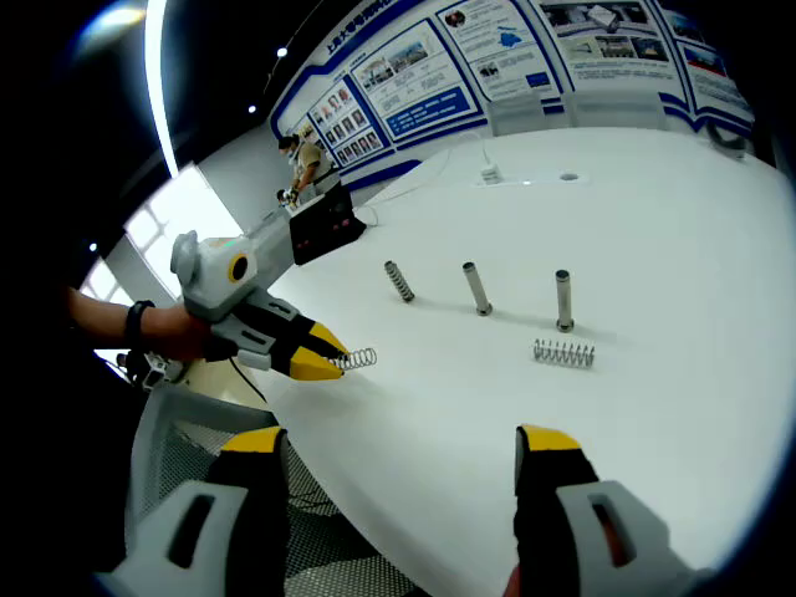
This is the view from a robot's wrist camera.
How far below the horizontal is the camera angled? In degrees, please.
33

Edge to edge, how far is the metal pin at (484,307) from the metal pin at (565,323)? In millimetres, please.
70

